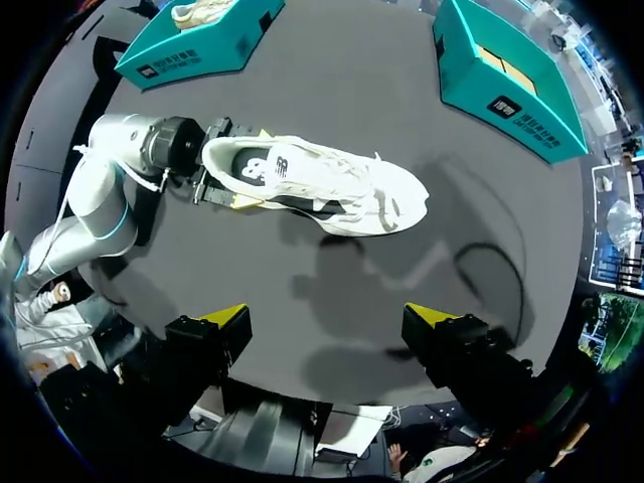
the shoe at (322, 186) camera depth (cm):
21.8
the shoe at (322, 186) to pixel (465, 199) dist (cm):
25.5
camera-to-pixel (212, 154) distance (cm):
20.6
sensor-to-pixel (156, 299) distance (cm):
33.1
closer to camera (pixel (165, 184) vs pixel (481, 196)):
pixel (165, 184)
